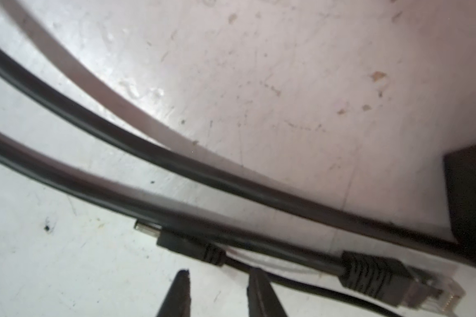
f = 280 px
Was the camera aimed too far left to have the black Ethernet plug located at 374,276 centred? Yes.
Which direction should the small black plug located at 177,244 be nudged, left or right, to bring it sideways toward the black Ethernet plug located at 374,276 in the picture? Right.
